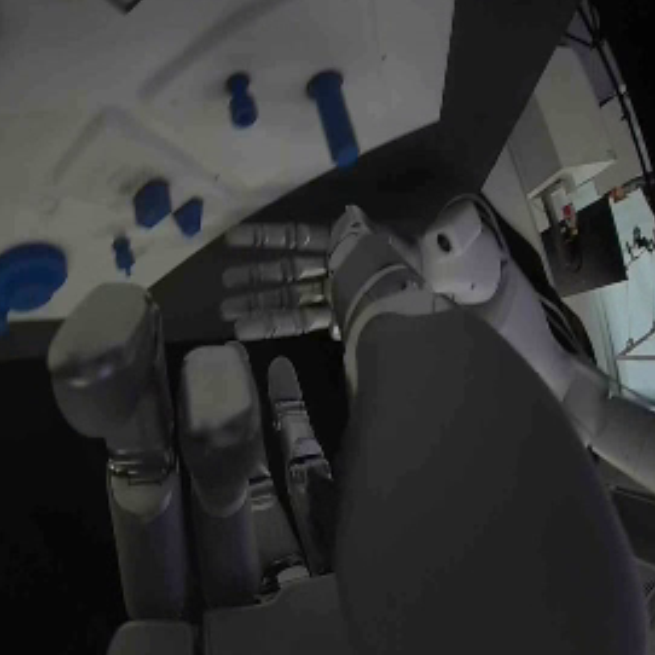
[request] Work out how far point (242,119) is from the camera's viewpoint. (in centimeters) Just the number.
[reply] 14.5
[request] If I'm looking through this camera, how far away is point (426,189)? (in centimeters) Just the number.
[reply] 40.3
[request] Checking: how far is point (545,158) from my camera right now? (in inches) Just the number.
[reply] 47.0
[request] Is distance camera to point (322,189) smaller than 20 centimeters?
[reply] No
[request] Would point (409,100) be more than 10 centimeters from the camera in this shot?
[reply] Yes
